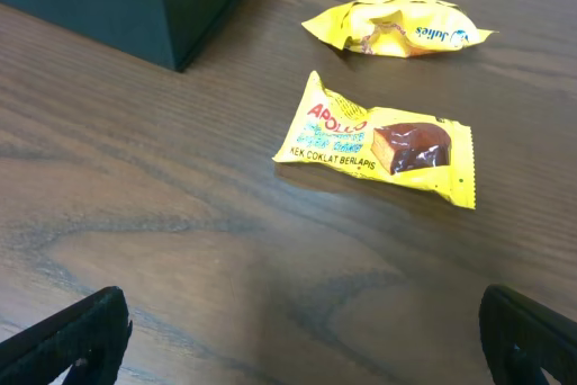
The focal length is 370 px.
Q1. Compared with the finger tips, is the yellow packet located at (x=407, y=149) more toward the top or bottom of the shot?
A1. top

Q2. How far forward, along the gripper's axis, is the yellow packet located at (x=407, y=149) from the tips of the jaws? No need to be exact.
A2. 11 cm

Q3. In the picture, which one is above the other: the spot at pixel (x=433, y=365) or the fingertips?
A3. the fingertips

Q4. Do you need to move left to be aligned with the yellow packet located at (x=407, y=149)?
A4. no

